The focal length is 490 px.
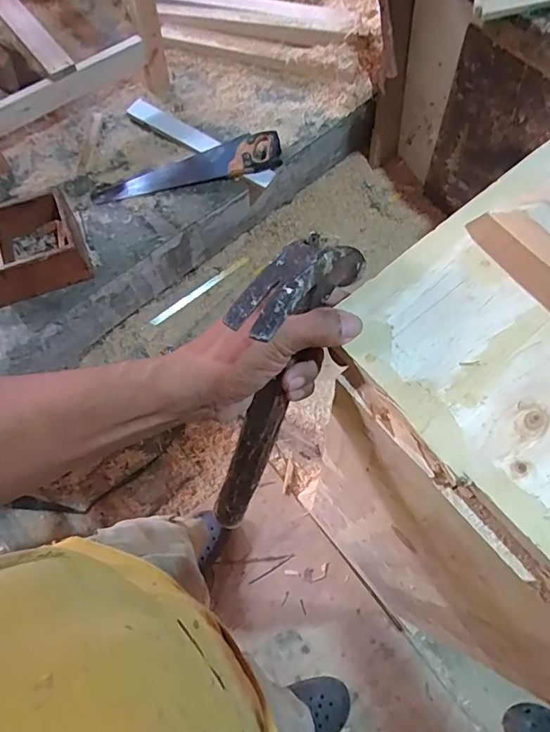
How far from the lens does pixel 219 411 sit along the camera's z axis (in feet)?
1.06

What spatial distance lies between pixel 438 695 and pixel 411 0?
1.60 m

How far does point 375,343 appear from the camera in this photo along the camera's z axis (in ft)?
1.01

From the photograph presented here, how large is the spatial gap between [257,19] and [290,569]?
1.45 metres

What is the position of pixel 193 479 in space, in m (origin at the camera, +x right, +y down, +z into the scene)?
(-0.222, 0.311, 1.341)

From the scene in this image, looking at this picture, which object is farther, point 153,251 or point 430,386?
point 153,251

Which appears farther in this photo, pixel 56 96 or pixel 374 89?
pixel 374 89

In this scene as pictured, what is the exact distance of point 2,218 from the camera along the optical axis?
114.1 centimetres

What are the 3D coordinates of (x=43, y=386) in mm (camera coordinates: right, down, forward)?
(-143, 13, 303)

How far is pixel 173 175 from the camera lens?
4.169ft

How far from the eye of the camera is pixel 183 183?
1.26 metres

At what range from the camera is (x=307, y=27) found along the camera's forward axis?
50.90 inches

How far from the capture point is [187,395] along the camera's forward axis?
0.31m

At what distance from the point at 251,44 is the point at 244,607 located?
1467mm

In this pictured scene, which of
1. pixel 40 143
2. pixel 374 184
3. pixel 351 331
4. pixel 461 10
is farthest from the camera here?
pixel 374 184

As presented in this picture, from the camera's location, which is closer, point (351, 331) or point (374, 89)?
point (351, 331)

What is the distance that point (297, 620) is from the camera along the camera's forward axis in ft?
3.93

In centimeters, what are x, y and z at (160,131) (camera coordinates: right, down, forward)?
(-30.7, -63.3, 131.8)

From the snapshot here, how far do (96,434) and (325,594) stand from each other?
3.534 feet

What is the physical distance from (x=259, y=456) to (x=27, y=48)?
1.51 metres

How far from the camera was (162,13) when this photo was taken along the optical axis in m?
1.39

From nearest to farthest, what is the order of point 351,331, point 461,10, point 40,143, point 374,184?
point 351,331 < point 461,10 < point 40,143 < point 374,184

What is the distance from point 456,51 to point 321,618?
4.669 feet
